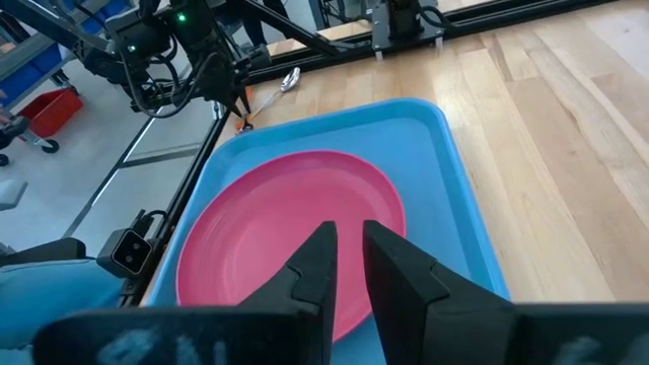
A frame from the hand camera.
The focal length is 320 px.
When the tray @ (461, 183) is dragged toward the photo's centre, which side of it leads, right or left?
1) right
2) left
2
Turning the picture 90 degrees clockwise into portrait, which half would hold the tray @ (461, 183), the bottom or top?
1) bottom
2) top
1
